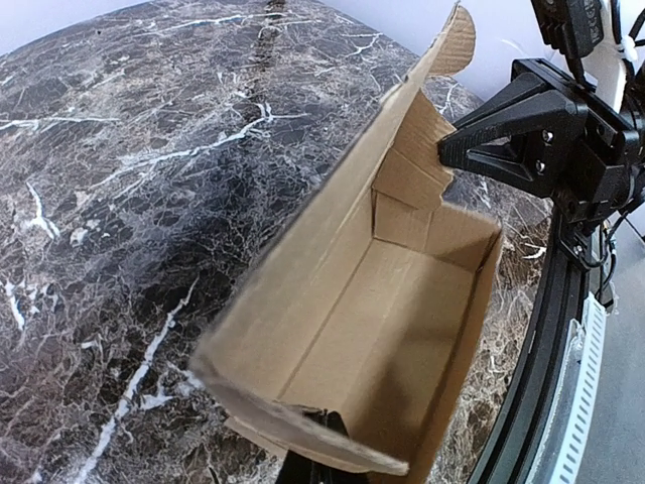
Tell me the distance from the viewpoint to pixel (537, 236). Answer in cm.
about 36.1 cm
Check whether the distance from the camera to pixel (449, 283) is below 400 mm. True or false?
true
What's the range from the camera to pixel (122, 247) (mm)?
about 219 mm
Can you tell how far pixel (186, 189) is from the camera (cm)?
about 26.1 cm
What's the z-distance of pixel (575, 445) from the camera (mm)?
about 221 mm
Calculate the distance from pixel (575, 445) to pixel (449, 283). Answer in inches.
about 8.5 in
